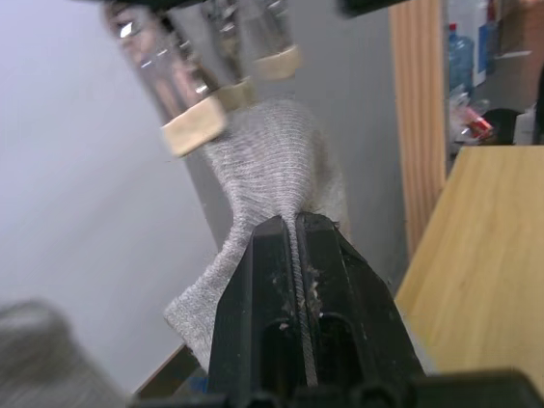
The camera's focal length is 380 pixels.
How far does the spot at 487,256 lie from the point of view of this shot, in inches? Round it.
Answer: From where the picture was taken, the spot at 487,256 is about 15 in away.
How far does the spot at 434,302 lie from the point of view of this shot, in inches? Round it.
Answer: From where the picture was taken, the spot at 434,302 is about 13 in away.
How far does the spot at 309,235 lie from the point of view of this shot, in inches? Round it.
Answer: From where the picture was taken, the spot at 309,235 is about 3 in away.
How far does the spot at 221,340 lie from the point of view of this shot, in inches? Round it.
Answer: From where the picture was taken, the spot at 221,340 is about 3 in away.
How far does the spot at 474,293 lie from the point of view of this shot, in inches? Round it.
Answer: From where the picture was taken, the spot at 474,293 is about 13 in away.
How far does the spot at 381,312 lie from the point of view of this shot, in inches? Round it.
Answer: From where the picture was taken, the spot at 381,312 is about 3 in away.
What's the camera's distance to the spot at 231,128, in inches? Round it.
Answer: From where the picture was taken, the spot at 231,128 is about 4 in away.
